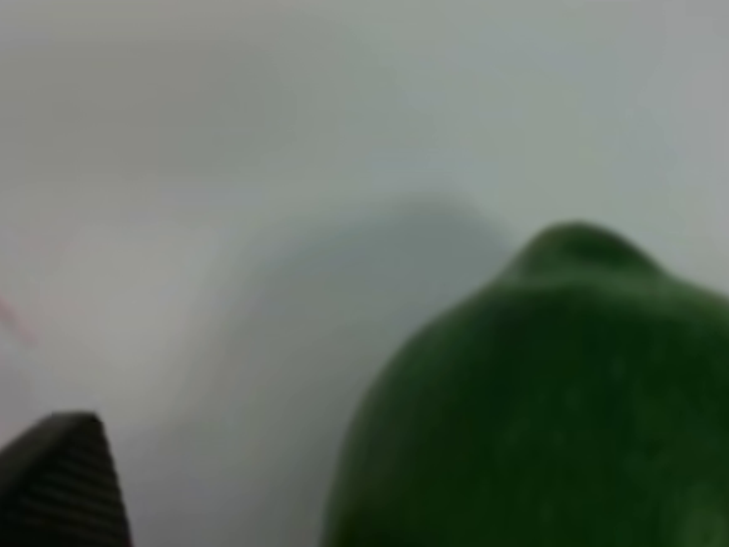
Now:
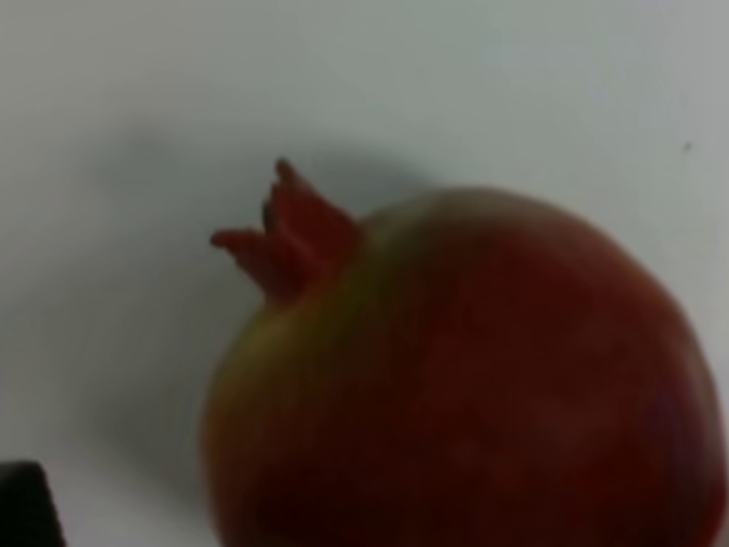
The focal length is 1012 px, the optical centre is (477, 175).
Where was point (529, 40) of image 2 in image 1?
out of view
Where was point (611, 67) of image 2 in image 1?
out of view
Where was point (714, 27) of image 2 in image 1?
out of view
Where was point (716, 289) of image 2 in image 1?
out of view
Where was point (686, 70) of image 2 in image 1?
out of view
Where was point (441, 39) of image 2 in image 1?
out of view
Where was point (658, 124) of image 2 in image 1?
out of view
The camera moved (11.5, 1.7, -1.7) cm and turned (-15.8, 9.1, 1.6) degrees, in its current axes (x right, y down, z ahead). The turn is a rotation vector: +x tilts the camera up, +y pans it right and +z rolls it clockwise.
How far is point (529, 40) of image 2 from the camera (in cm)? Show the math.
Match in image 1: out of view, so can't triangulate
Depth by eye ≈ 17.4 cm
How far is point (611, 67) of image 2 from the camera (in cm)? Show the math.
Match in image 1: out of view, so can't triangulate
Depth by eye ≈ 17.7 cm
